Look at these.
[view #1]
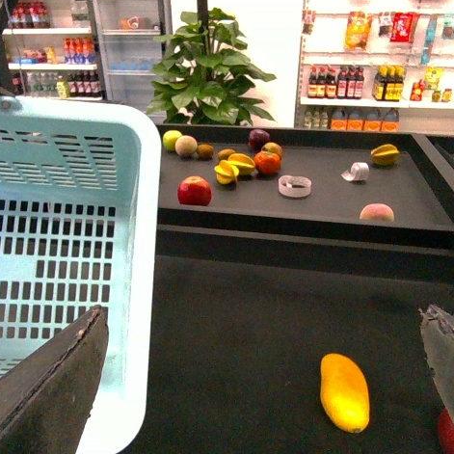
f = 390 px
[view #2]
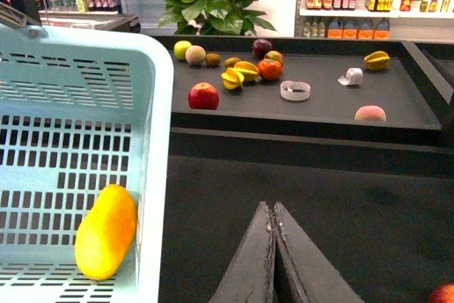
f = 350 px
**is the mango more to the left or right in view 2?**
left

